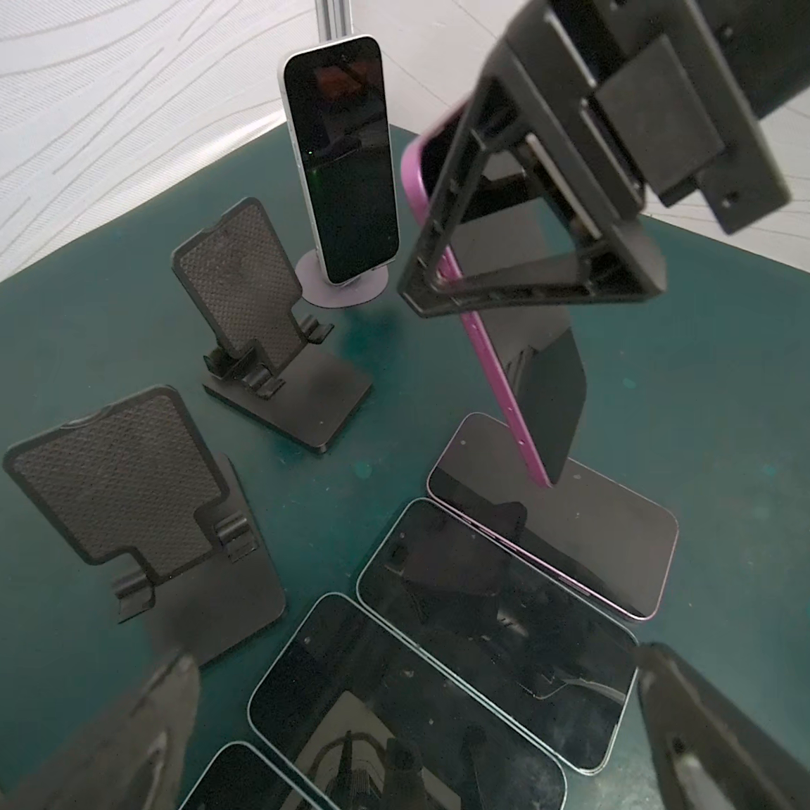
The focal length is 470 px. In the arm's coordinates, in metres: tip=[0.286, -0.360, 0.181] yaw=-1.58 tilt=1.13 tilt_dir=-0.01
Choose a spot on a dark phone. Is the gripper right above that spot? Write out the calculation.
Dark phone: pixel (524, 640)
Where the gripper would land: (411, 750)
Gap right in the image: about 0.061 m
Gap up in the image: about 0.045 m
Image right, in the arm's axes = (cos(yaw), sin(yaw)) = (cos(-1.58), sin(-1.58)) = (-0.009, -1.000)
Image up, in the arm's axes = (-sin(yaw), cos(yaw)) = (1.000, -0.009)
Move = gap right * image right + gap up * image up = 0.061 * (-0.009, -1.000) + 0.045 * (1.000, -0.009) = (0.044, -0.061) m
Target = tip + move = (0.286, -0.360) + (0.044, -0.061) = (0.330, -0.421) m
Length of the move = sqrt(0.044^2 + (-0.061)^2) = 0.075 m
Lined up (within 0.02 m)? 0.075 >= 0.02, so no
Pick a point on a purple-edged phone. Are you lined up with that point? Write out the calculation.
Purple-edged phone: pixel (524, 344)
Where the gripper would land: (411, 750)
Gap right in the image: about 0.049 m
Gap up in the image: about 0.123 m
Image right, in the arm's axes = (cos(yaw), sin(yaw)) = (cos(-1.58), sin(-1.58)) = (-0.009, -1.000)
Image up, in the arm's axes = (-sin(yaw), cos(yaw)) = (1.000, -0.009)
Move = gap right * image right + gap up * image up = 0.049 * (-0.009, -1.000) + 0.123 * (1.000, -0.009) = (0.123, -0.050) m
Target = tip + move = (0.286, -0.360) + (0.123, -0.050) = (0.409, -0.410) m
Length of the move = sqrt(0.123^2 + (-0.050)^2) = 0.133 m
Lined up (within 0.02 m)? 0.133 >= 0.02, so no
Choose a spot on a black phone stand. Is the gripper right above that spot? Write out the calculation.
Black phone stand: pixel (276, 376)
Where the gripper would land: (411, 750)
Gap right in the image: about -0.089 m
Gap up in the image: about 0.191 m
Image right, in the arm's axes = (cos(yaw), sin(yaw)) = (cos(-1.58), sin(-1.58)) = (-0.009, -1.000)
Image up, in the arm's axes = (-sin(yaw), cos(yaw)) = (1.000, -0.009)
Move = gap right * image right + gap up * image up = -0.089 * (-0.009, -1.000) + 0.191 * (1.000, -0.009) = (0.192, 0.087) m
Target = tip + move = (0.286, -0.360) + (0.192, 0.087) = (0.478, -0.273) m
Length of the move = sqrt(0.192^2 + 0.087^2) = 0.211 m
Lined up (within 0.02 m)? 0.211 >= 0.02, so no
